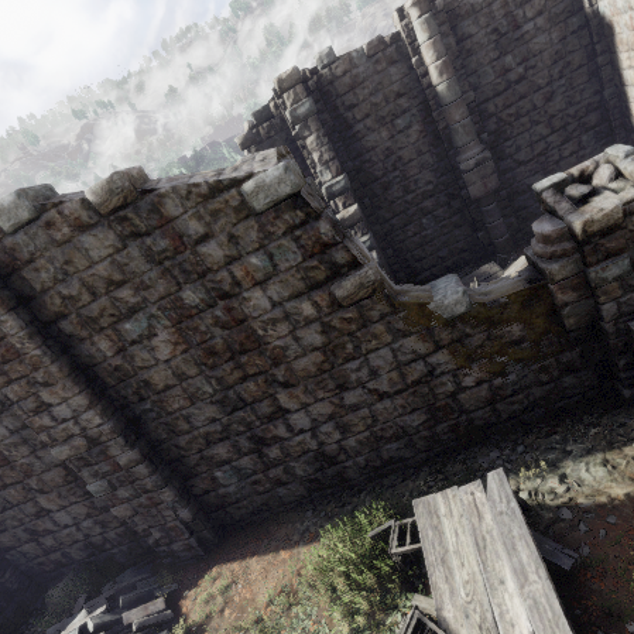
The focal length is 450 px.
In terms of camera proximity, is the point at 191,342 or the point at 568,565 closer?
the point at 568,565

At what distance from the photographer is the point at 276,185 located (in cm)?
635

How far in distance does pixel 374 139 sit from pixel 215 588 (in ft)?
42.7

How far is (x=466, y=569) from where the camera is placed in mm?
5550

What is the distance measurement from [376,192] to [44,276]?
35.7ft

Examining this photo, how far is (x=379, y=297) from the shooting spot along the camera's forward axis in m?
7.03

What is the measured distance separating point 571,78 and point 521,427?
1158 cm

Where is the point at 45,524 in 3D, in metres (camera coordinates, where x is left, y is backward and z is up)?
(5.65, -10.02, -4.35)

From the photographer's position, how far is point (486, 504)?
5.82 meters

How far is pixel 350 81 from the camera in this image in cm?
1401

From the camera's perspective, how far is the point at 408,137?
14.6 m

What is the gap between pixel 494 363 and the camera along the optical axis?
7.36 meters

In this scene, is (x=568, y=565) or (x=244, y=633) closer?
(x=568, y=565)

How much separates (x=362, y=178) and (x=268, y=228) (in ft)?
31.2

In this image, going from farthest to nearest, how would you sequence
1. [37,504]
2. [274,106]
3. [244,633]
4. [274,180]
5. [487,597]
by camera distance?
1. [274,106]
2. [37,504]
3. [244,633]
4. [274,180]
5. [487,597]

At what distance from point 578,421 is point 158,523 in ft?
26.2

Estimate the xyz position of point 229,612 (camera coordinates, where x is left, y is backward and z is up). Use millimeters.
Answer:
(1424, -7713, -4896)

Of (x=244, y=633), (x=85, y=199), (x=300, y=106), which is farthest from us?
(x=300, y=106)

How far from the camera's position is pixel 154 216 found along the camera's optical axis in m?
6.77

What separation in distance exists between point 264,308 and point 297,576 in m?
4.50

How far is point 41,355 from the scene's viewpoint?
752 centimetres

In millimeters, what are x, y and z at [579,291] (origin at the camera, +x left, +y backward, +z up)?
(-3960, -6514, 388)

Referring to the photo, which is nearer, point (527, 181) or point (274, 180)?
point (274, 180)
